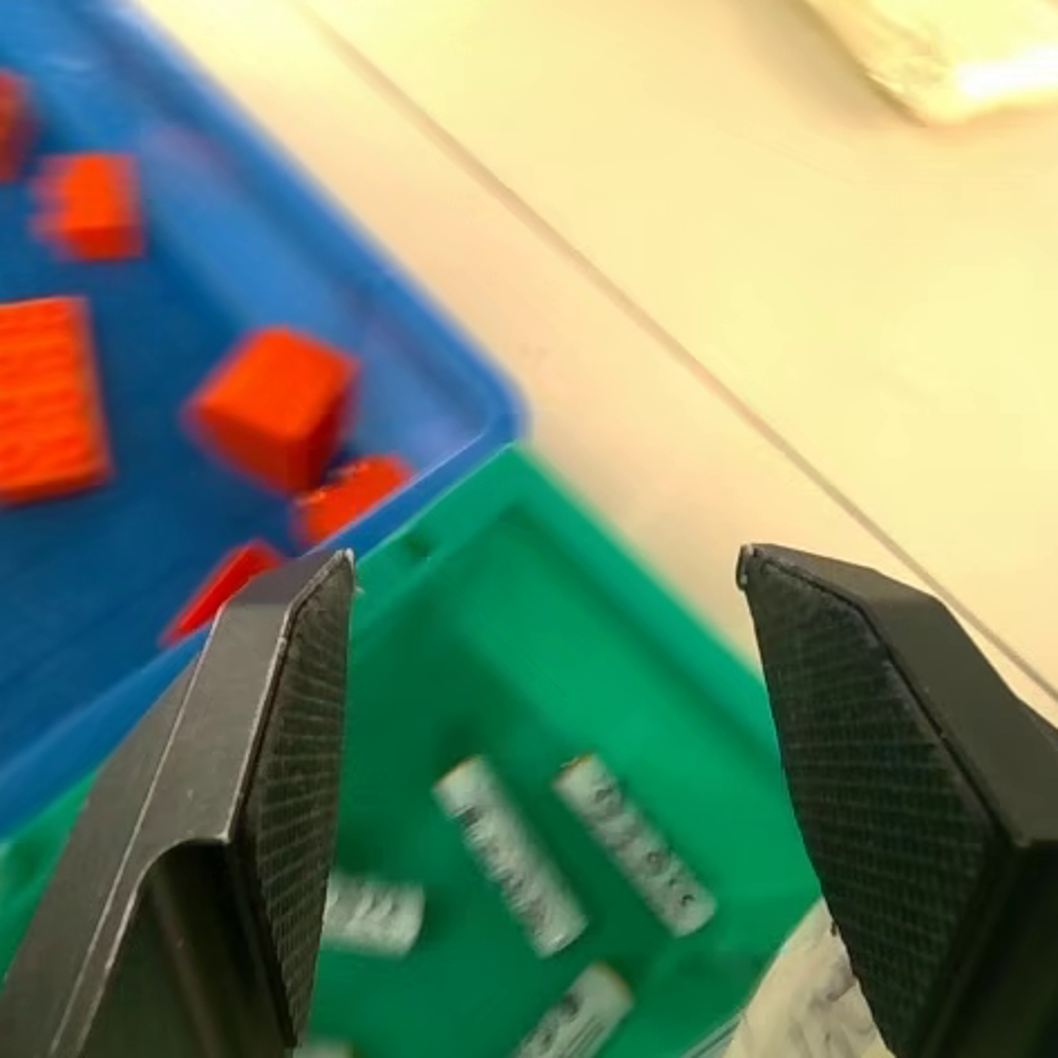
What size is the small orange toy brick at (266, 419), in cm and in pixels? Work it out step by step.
Physical size ≈ 4.0 cm
Edge pixels: (239, 466), (313, 339)
Apparent size = √((313 − 239)² + (466 − 339)²) = 147 px
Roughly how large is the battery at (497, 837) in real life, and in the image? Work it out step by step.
Physical size ≈ 4.8 cm
Edge pixels: (454, 769), (567, 944)
Apparent size = √((567 − 454)² + (944 − 769)²) = 208 px
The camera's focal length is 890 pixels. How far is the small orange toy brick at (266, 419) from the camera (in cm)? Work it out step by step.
Distance from the camera = focal length × physical size / apparent size = 890 × 4.0 / 147 = 24.2 cm
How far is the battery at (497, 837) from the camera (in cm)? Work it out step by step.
Distance from the camera = focal length × physical size / apparent size = 890 × 4.8 / 208 = 20.5 cm
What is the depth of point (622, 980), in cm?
20.3
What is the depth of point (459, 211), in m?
0.30
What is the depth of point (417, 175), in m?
0.31
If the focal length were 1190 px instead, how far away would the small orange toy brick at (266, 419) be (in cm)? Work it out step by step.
Distance from the camera = focal length × physical size / apparent size = 1190 × 4.0 / 147 = 32.4 cm
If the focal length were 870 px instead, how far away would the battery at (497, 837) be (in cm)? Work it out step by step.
Distance from the camera = focal length × physical size / apparent size = 870 × 4.8 / 208 = 20.1 cm
